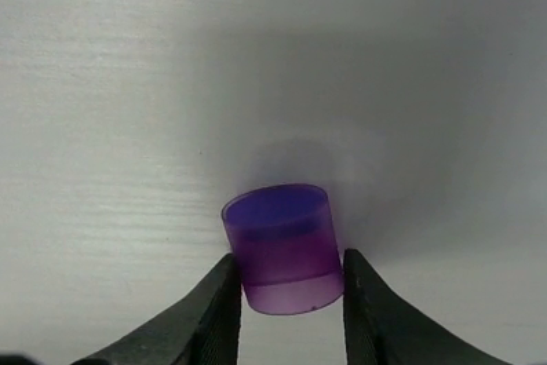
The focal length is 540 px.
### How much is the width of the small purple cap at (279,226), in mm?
Roughly 25 millimeters.

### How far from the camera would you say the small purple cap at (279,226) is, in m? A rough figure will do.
Approximately 0.13 meters.

